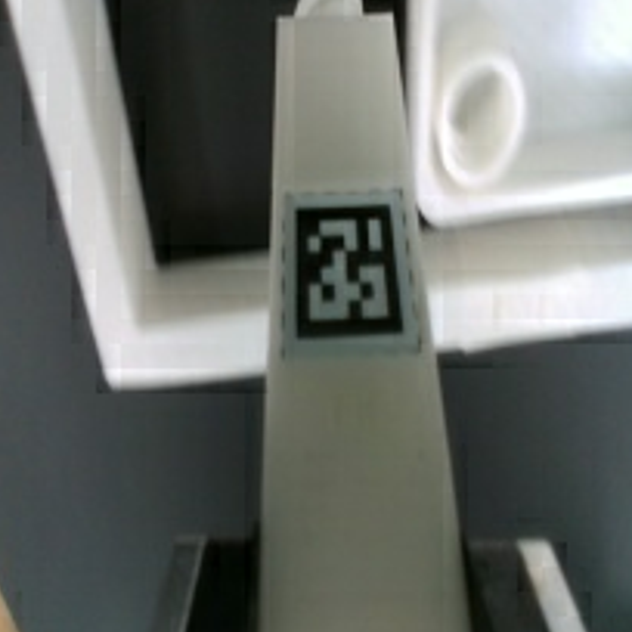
Does point (199, 463) fall at a range of less than 10 centimeters from the camera? Write 1 for yes and 0 for no. Answer: 0
Point (29, 190) — depth? Answer: It's about 24.4 centimeters away.
Please tell me the depth of the round open socket @ (481, 109) as seen from the camera. Answer: 20.6 centimeters from the camera.
